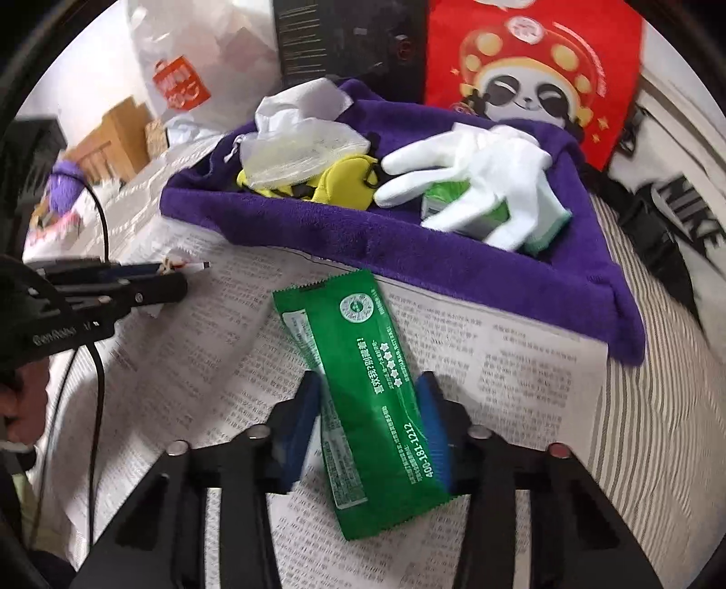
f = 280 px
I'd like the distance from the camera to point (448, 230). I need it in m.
approximately 0.133 m
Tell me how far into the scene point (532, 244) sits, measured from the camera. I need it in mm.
approximately 145 mm
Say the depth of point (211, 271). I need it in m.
approximately 0.166 m
